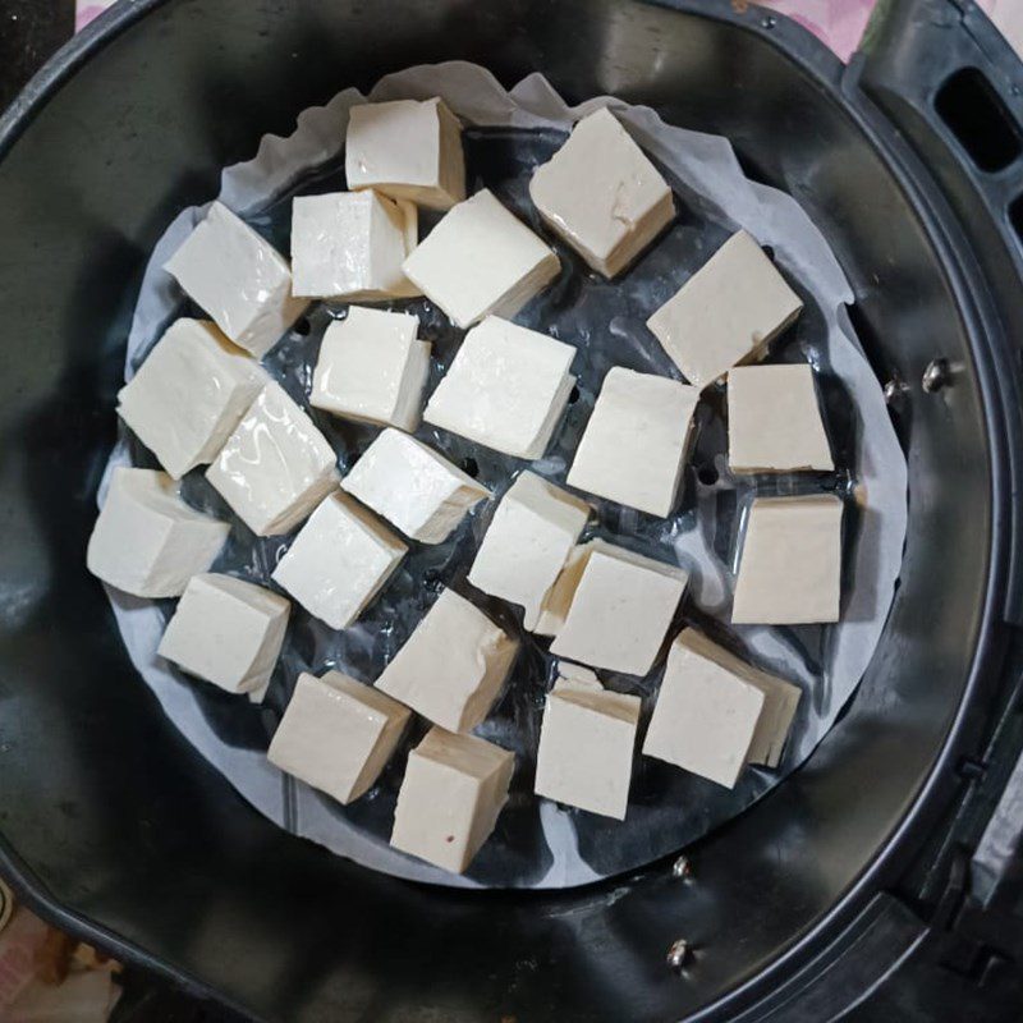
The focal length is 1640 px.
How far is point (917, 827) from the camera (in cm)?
31.3
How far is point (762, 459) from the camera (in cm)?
36.3
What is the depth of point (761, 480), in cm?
37.7
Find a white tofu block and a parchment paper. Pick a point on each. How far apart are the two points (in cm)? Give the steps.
White tofu block: pixel (602, 195), depth: about 36.9 cm
Parchment paper: pixel (682, 536), depth: about 38.0 cm
Offset in the image plane: about 7.9 cm
Depth offset = 38.0 - 36.9 = 1.1 cm
Total distance = sqrt(offset in the image plane^2 + depth offset^2) = sqrt(7.9^2 + 1.1^2) = 8.0 cm
